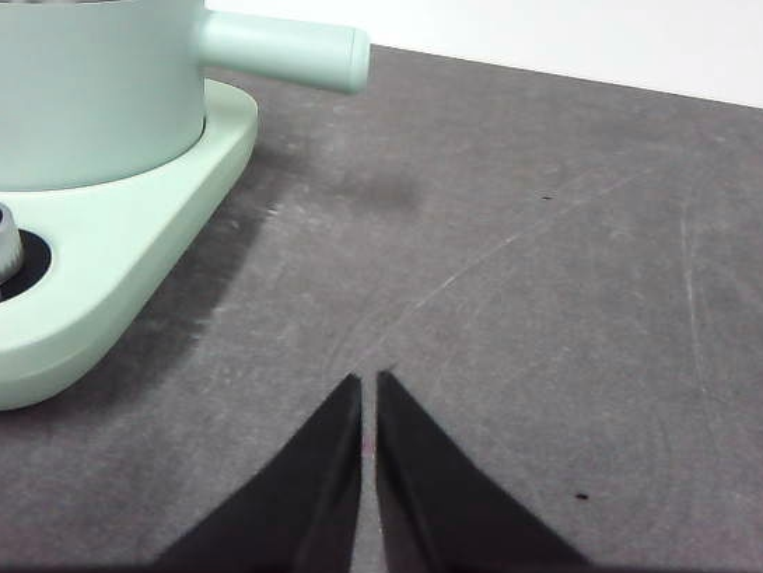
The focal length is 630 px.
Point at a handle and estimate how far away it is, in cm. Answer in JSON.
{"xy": [314, 55], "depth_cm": 30.0}
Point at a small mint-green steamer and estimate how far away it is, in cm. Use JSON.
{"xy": [67, 41], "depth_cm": 24.9}
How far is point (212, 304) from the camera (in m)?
0.314
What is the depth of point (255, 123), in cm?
37.5
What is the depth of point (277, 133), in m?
0.488
